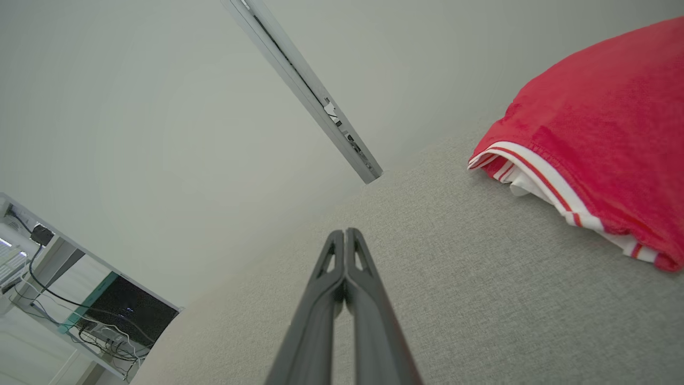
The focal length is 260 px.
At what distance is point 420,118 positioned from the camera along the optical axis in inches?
27.57

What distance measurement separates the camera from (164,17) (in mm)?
585

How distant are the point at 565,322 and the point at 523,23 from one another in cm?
70.8

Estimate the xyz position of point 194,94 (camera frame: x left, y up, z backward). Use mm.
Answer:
(378, 312, -677)

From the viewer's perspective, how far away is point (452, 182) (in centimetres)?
32.1

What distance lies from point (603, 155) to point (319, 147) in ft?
2.088

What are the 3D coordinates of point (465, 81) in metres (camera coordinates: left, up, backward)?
(-0.310, 0.331, -0.646)

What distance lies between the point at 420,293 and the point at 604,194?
0.151 m

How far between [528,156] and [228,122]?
2.325ft

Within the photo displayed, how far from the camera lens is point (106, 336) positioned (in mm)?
1495

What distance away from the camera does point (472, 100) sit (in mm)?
670

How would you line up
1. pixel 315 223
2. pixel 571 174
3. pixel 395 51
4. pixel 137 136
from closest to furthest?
1. pixel 571 174
2. pixel 315 223
3. pixel 395 51
4. pixel 137 136

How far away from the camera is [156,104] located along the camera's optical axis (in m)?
0.691

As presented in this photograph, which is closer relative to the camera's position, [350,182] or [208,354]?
[208,354]

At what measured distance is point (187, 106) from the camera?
27.35 inches

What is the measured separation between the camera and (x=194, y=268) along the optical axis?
39.20 inches

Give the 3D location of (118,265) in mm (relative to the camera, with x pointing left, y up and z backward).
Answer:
(855, -198, -998)

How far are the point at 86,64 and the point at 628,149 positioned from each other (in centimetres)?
100.7

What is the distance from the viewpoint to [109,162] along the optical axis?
777mm

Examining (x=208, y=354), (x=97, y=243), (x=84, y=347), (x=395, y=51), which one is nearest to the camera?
(x=208, y=354)

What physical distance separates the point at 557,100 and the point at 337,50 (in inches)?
21.20

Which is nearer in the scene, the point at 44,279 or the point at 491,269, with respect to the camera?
the point at 491,269

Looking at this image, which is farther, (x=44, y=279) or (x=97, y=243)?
(x=44, y=279)
